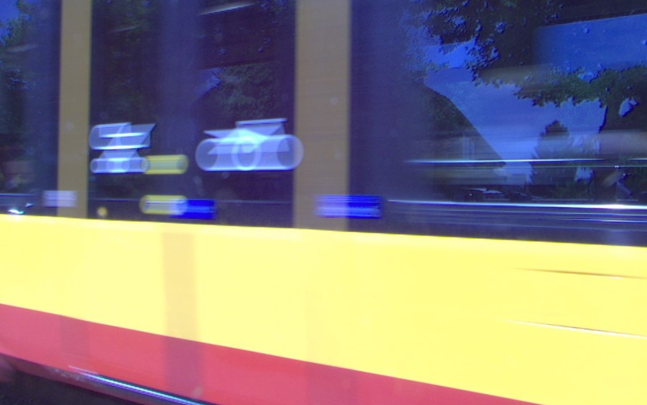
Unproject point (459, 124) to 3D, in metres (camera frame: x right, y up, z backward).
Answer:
(0.54, 0.30, -2.41)

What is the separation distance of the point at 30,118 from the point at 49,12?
640 millimetres

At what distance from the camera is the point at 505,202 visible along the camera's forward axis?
1.99 meters

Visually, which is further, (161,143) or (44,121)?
(44,121)

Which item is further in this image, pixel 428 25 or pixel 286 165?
pixel 428 25

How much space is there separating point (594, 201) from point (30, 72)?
9.49 feet

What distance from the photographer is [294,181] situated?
234 cm

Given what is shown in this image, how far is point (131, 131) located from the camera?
2.77 meters

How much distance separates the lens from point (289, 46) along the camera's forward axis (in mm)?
2331

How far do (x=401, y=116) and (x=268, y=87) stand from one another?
54 cm

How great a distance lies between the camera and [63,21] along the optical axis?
3450 mm

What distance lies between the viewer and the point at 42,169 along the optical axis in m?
3.22

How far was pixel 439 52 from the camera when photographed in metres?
4.51

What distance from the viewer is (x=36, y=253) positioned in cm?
316

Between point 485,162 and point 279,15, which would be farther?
point 279,15

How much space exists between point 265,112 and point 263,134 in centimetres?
10

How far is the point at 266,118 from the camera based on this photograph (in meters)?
2.40

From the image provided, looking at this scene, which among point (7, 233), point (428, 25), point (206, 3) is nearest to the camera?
point (206, 3)

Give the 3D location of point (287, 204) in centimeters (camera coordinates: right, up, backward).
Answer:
(-14, -1, -237)

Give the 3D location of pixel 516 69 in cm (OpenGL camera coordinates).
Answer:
(64, 43, -203)

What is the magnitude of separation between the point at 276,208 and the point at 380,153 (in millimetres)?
493

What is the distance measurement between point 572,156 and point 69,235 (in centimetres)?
237

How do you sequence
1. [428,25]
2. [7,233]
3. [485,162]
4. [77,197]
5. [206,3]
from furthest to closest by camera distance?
[428,25] > [7,233] > [77,197] > [206,3] > [485,162]
